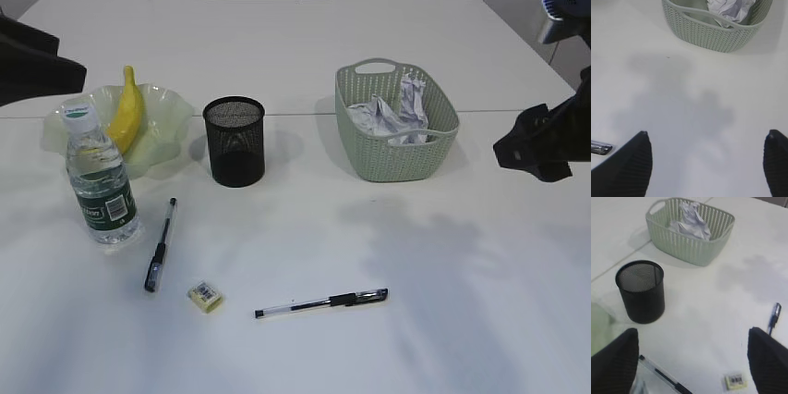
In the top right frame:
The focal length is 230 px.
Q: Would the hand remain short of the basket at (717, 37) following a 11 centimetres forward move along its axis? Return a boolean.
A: true
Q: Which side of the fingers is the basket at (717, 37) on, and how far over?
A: 1.9 centimetres right, roughly.
